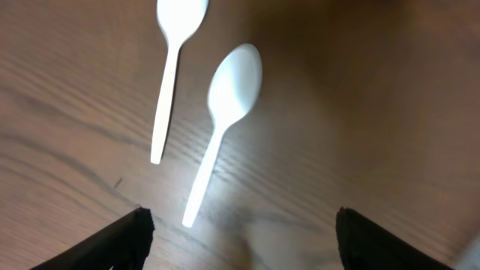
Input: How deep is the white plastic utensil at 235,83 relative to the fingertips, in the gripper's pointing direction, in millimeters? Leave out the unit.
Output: 121
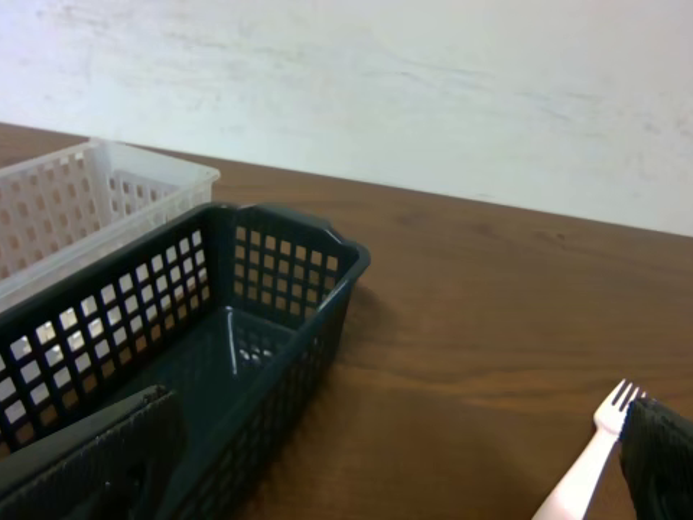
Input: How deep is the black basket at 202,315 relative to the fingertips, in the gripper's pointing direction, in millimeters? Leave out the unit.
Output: 223
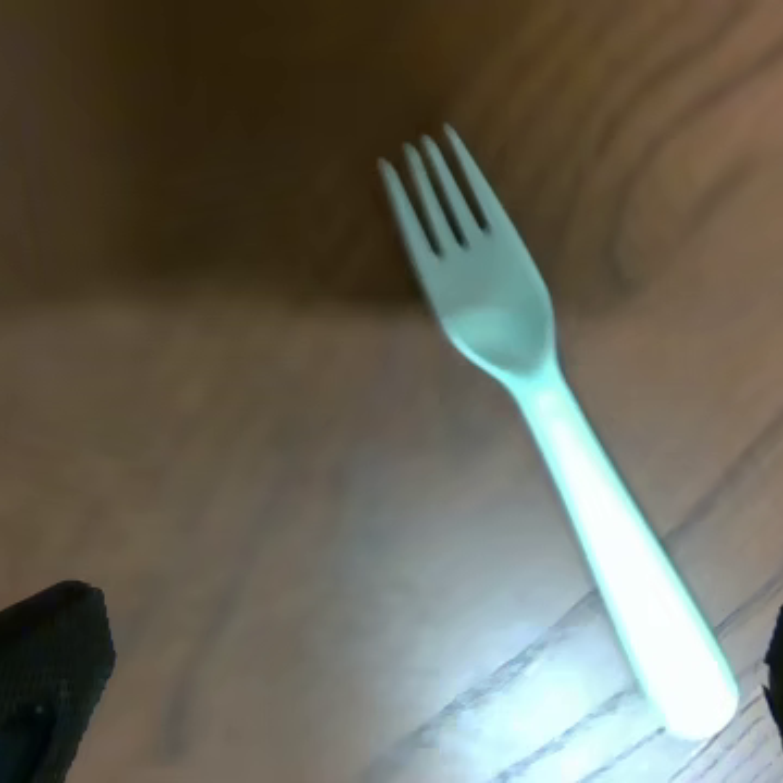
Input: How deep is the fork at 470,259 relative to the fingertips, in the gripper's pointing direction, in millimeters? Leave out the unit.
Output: 95
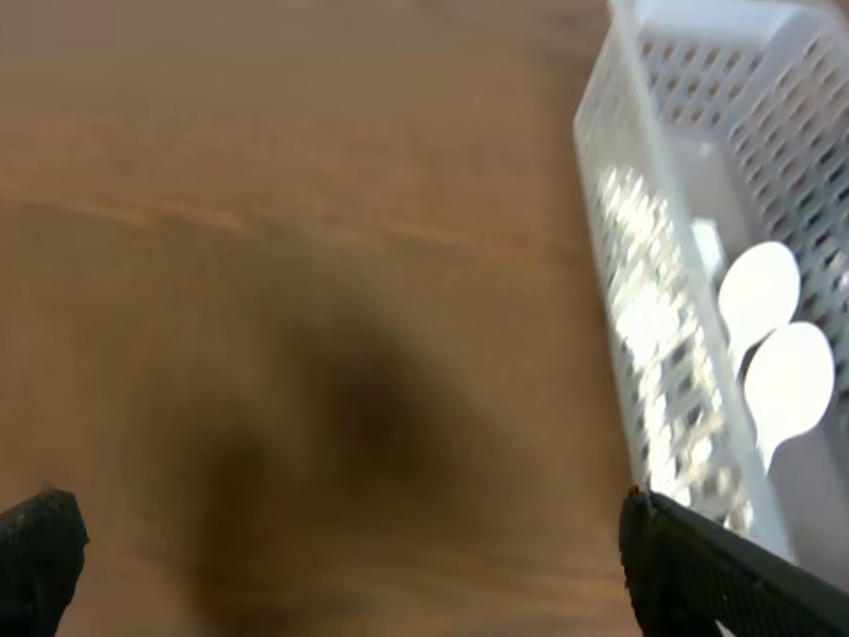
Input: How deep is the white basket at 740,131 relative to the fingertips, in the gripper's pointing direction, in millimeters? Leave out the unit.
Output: 316
